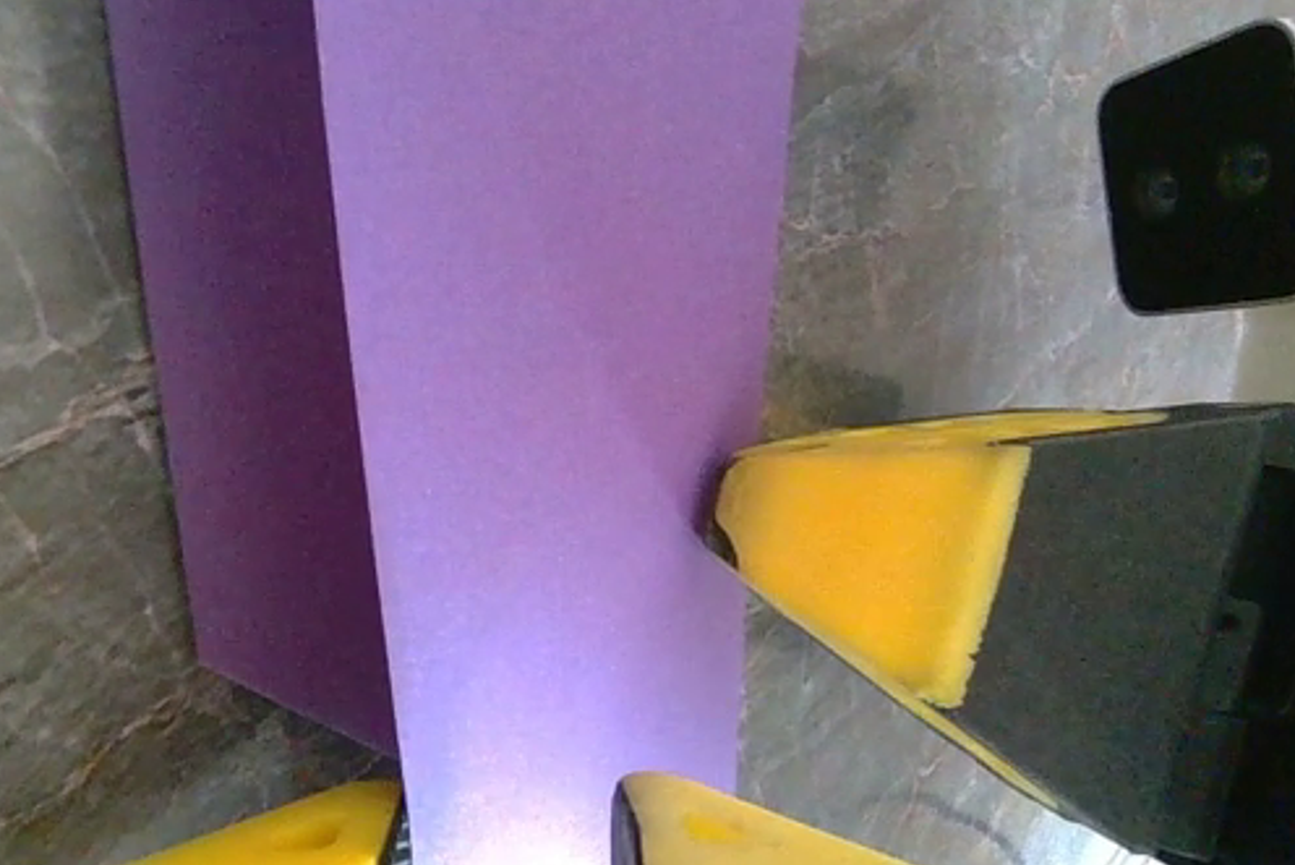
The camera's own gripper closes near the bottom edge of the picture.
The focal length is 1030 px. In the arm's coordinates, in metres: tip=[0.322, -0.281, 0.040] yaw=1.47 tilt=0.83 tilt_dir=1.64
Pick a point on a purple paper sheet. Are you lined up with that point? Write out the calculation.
Purple paper sheet: at (554, 3)
Going straight down, the gripper lands at: (339, 719)
Error right in the picture ≈ 0.025 m
Error up in the picture ≈ 0.072 m
Picture right, in the arm's axes = (cos(yaw), sin(yaw)) = (cos(1.47), sin(1.47)) = (0.101, 0.995)
Picture up, in the arm's axes = (-sin(yaw), cos(yaw)) = (-0.995, 0.101)
Move = error right × picture right + error up × picture up = 0.025 × (0.101, 0.995) + 0.072 × (-0.995, 0.101) = (-0.069, 0.032) m
Goal = tip + move = (0.322, -0.281) + (-0.069, 0.032) = (0.253, -0.249) m
Length of the move = √((-0.069)² + 0.032²) = 0.076 m
Lined up (within 0.02 m)? 0.076 ≥ 0.02, so no
